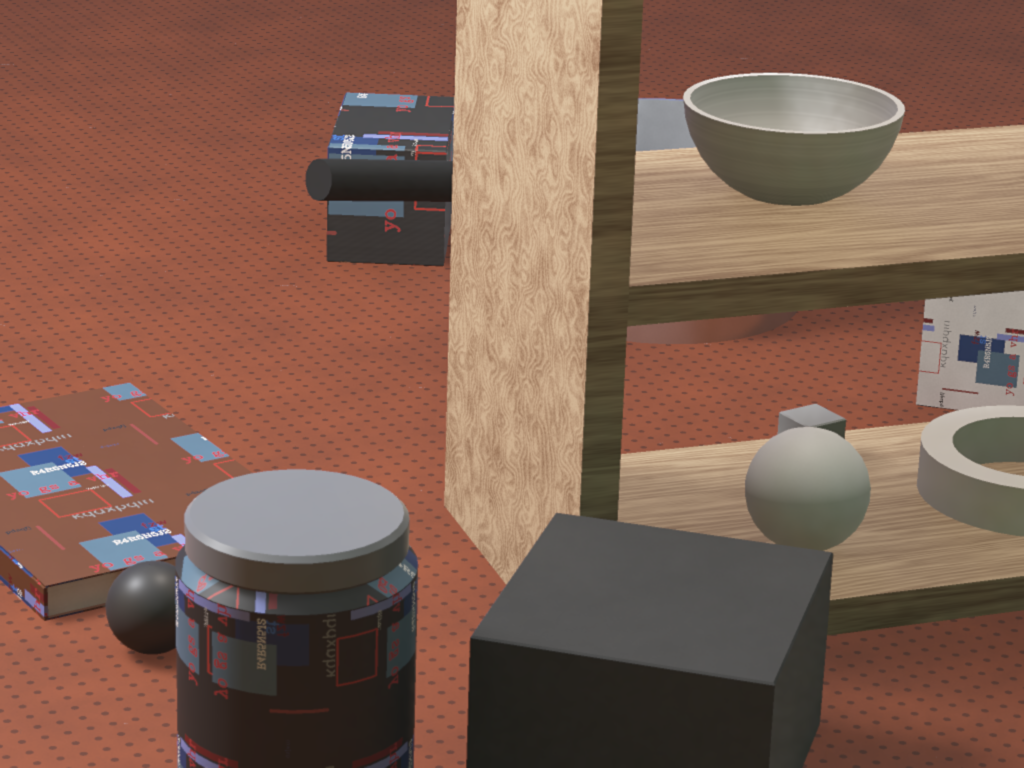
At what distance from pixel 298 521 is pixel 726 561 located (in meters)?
0.205

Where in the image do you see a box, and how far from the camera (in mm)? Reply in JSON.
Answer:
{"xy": [391, 139], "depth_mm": 1705}

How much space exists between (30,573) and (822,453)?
1.160 ft

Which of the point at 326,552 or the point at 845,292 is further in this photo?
the point at 845,292

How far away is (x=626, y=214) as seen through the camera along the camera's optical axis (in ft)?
3.796

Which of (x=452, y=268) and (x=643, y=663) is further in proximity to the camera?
(x=452, y=268)

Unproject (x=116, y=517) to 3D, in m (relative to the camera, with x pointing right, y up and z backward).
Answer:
(-0.181, -0.061, -1.317)

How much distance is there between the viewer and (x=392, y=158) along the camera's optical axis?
1689 millimetres

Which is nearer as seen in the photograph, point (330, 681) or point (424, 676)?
point (330, 681)

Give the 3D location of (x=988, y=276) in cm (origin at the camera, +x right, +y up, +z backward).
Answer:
(20.3, 4.6, -122.5)

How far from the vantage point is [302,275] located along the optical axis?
1.690 meters

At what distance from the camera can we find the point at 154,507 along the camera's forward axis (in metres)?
1.329

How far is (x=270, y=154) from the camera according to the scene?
1917 millimetres

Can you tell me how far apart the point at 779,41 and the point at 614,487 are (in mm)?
1101

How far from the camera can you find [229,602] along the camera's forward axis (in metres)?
1.001

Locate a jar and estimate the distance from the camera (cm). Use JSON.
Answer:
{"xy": [296, 625], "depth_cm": 99.7}

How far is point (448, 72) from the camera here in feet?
6.974

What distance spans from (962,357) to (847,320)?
0.147 metres

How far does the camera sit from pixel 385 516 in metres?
1.027
